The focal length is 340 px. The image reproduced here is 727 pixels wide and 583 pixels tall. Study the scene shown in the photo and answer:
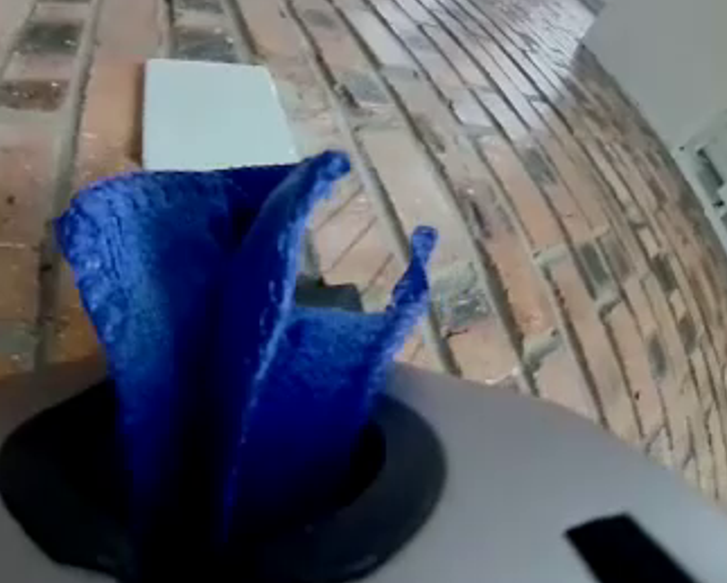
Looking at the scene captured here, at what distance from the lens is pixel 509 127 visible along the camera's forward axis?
33.9 cm

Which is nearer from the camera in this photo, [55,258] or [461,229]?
[55,258]

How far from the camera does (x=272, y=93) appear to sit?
190 mm

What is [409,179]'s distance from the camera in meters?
0.234

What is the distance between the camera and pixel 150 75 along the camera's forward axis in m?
0.148

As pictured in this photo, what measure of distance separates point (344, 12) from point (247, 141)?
255 mm

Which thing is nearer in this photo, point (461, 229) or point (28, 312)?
point (28, 312)

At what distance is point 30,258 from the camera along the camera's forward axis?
104 mm

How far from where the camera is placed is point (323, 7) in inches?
11.04

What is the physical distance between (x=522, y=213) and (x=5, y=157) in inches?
14.27

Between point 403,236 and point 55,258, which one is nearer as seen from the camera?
point 55,258

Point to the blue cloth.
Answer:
(231, 290)

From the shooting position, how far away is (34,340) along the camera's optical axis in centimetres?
10.0

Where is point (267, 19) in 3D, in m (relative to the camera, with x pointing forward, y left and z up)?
(0.233, 0.072, 0.241)

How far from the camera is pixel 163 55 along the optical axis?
0.168 m

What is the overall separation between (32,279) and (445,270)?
22.1cm

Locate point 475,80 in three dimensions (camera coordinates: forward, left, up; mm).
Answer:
(353, -143, 225)

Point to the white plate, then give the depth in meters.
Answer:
(213,116), 0.163 meters

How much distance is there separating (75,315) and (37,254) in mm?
35
